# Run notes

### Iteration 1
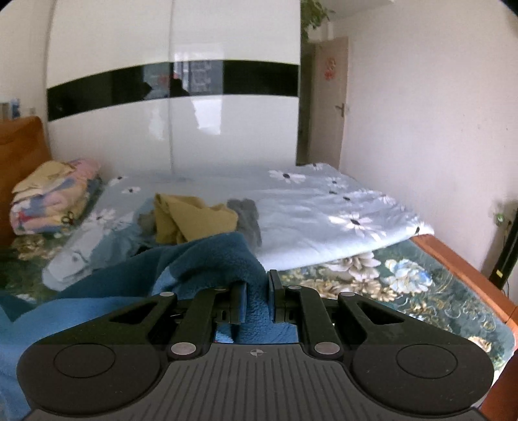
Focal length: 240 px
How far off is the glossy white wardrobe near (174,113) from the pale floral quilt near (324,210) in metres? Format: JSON {"answer_m": 1.31}

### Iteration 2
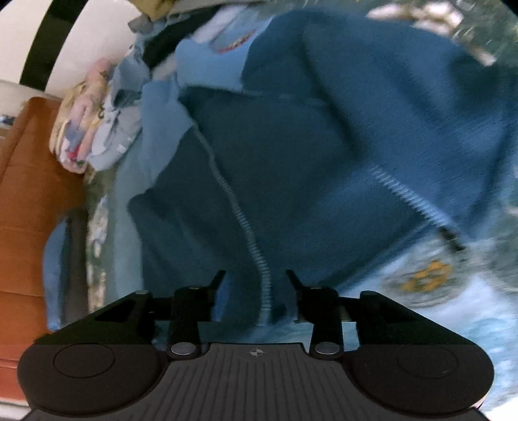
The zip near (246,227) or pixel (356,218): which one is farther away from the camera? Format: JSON {"answer": "zip near (246,227)"}
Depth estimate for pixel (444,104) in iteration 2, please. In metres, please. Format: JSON {"answer_m": 0.09}
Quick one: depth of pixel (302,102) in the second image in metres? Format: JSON {"answer_m": 0.20}
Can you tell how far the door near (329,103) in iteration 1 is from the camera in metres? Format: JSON {"answer_m": 2.96}
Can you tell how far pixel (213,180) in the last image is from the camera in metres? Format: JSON {"answer_m": 0.27}
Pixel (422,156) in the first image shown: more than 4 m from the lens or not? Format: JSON {"answer": false}
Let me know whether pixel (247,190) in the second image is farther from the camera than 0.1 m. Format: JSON {"answer": true}
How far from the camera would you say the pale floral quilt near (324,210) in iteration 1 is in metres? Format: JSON {"answer_m": 1.01}
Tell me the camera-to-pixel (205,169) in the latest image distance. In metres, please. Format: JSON {"answer_m": 0.29}
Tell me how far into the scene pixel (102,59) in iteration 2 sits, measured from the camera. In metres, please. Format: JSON {"answer_m": 1.01}
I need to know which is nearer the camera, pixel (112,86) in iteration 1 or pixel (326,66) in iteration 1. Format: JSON {"answer": "pixel (112,86) in iteration 1"}
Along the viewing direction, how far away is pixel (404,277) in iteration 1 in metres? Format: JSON {"answer_m": 0.69}
